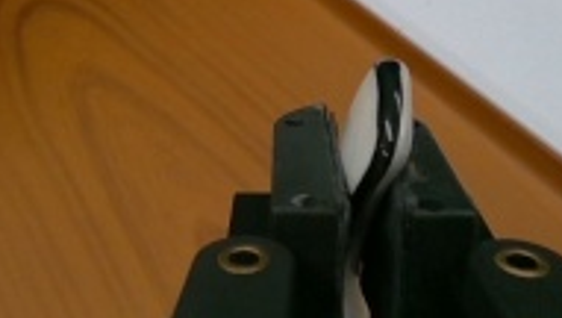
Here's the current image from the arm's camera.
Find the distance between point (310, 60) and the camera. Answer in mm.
290mm

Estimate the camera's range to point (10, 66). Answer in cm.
30.8cm

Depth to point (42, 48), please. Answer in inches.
12.3in

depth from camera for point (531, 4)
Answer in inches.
11.9in

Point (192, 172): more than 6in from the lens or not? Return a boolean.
true

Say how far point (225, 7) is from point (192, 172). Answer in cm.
9.9cm

